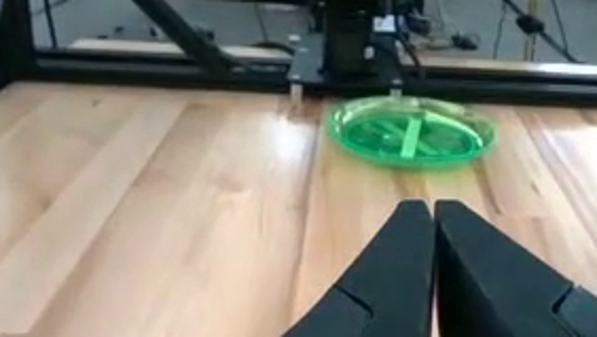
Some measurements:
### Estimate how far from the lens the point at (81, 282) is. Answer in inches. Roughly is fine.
17in

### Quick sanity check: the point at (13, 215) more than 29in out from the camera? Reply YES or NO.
NO

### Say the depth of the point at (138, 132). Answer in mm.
647mm

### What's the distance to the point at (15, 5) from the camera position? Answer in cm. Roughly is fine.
74cm

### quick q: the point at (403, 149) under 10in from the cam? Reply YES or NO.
NO

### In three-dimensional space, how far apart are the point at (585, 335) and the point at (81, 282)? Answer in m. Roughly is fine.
0.40m

